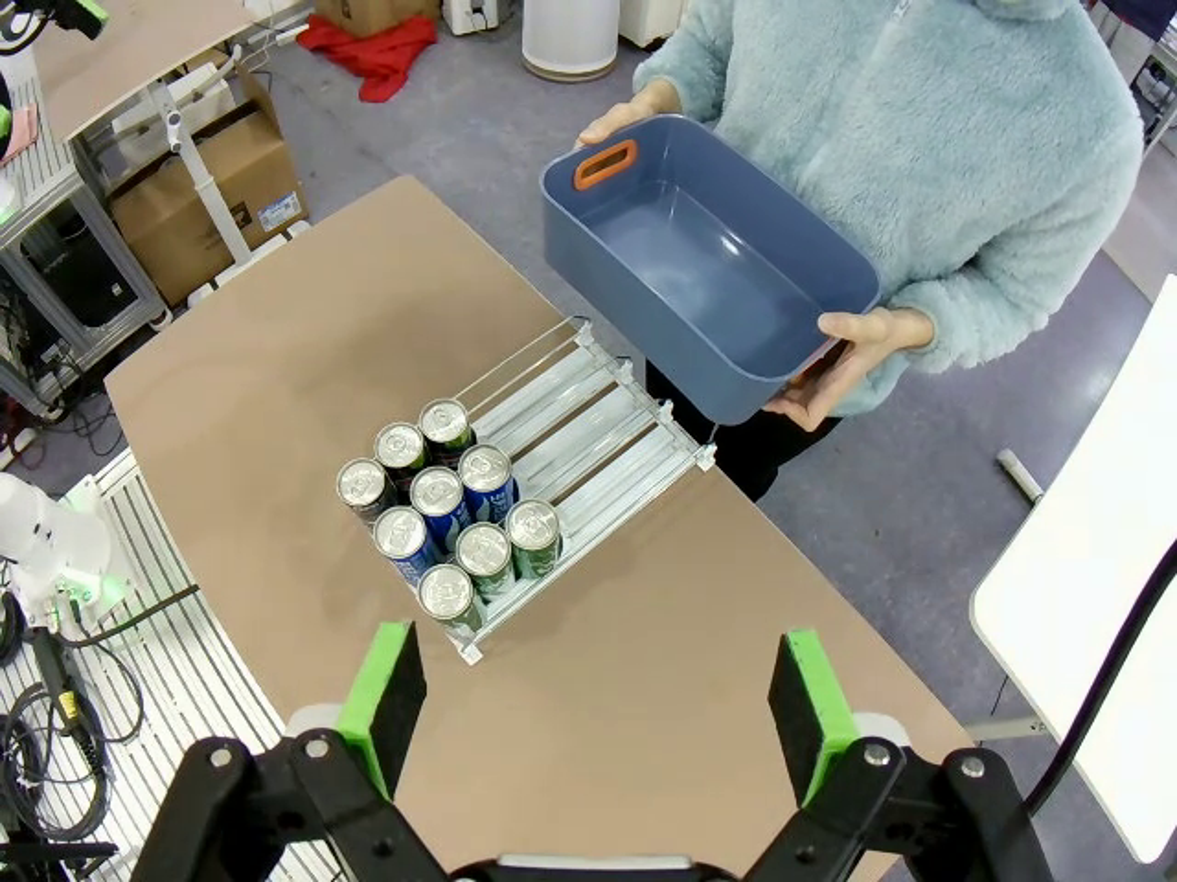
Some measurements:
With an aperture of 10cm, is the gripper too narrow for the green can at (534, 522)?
no
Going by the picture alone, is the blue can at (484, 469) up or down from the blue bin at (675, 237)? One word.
down
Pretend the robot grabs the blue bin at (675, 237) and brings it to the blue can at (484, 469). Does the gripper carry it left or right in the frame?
left
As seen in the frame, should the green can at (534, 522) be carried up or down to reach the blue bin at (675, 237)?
up
